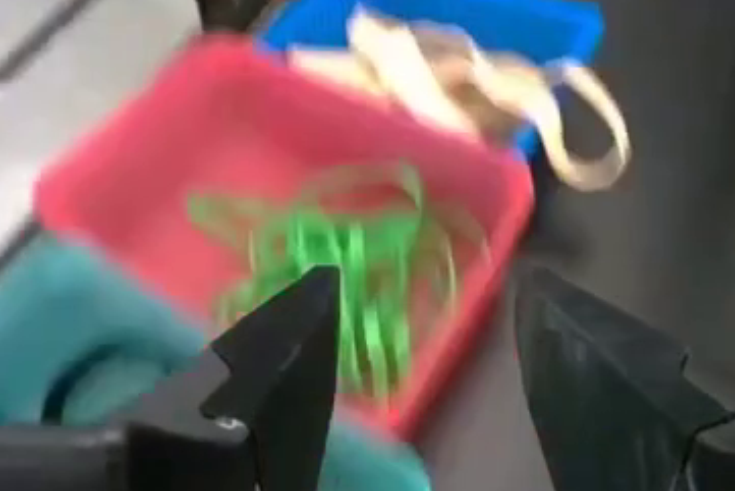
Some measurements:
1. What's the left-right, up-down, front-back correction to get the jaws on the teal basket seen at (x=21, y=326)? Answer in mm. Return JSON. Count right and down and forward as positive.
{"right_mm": -152, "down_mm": 90, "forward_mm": 130}
